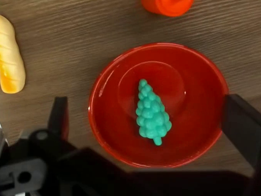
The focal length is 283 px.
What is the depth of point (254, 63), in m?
0.366
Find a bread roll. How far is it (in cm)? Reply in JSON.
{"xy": [6, 53], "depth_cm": 34.9}
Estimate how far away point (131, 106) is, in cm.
38.9
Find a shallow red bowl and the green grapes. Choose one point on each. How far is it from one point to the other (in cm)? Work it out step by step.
Shallow red bowl: pixel (197, 90), depth ≈ 36.5 cm
Green grapes: pixel (153, 114), depth ≈ 36.2 cm
Gap across the image ≈ 6.5 cm
Depth gap = 36.5 − 36.2 = 0.3 cm
Distance = √(gap across the image² + depth gap²) = √(6.5² + 0.3²) = 6.5 cm
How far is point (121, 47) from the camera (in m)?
0.367
